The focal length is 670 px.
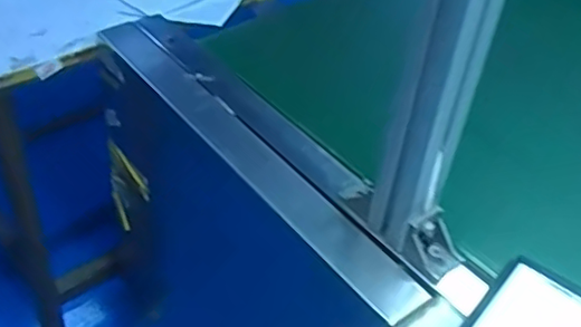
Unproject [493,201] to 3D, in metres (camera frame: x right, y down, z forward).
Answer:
(0.298, 0.055, 1.011)

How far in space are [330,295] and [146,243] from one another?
1.442ft

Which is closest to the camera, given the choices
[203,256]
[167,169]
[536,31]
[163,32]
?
[163,32]

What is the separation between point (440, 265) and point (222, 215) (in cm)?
82.9

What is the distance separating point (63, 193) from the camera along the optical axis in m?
1.603

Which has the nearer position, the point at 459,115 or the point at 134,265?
the point at 459,115

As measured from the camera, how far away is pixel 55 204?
1.605 meters

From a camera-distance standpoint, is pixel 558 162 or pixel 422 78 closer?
pixel 422 78

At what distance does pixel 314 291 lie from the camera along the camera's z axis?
148.5 centimetres

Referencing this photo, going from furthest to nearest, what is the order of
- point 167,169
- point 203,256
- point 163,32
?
point 203,256 > point 167,169 > point 163,32

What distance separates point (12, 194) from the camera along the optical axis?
153.7 centimetres

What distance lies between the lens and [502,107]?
0.989 metres

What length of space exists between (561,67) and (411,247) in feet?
1.787

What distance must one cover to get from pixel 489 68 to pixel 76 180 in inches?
40.87

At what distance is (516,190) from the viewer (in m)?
1.010

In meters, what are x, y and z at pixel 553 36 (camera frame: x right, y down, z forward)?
(0.374, -0.182, 0.966)

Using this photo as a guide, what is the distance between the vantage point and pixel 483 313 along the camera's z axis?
1.646 feet

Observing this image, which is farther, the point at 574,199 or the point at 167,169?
the point at 167,169

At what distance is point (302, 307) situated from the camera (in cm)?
148.4

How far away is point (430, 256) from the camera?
573 mm

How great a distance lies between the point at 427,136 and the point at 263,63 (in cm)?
48.8

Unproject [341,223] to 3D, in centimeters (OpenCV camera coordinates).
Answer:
(4.5, 5.3, 60.2)

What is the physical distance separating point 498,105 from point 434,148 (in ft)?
1.705
